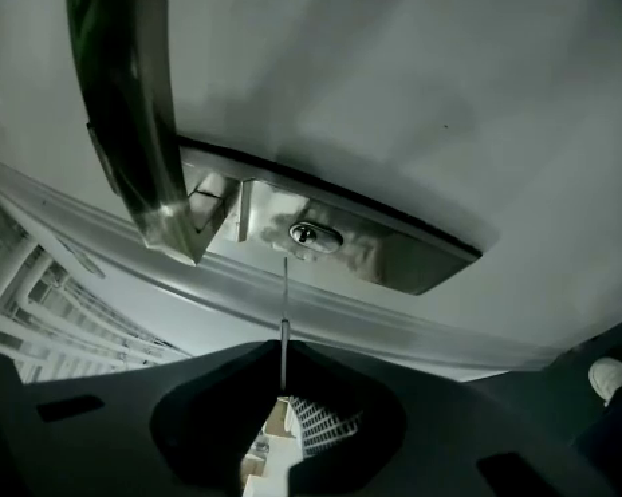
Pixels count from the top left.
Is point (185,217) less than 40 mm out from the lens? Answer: nope
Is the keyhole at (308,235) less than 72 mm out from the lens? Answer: nope
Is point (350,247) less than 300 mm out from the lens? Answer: yep
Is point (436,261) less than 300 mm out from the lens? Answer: yep
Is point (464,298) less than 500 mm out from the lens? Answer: yep
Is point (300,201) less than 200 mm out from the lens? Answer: yep
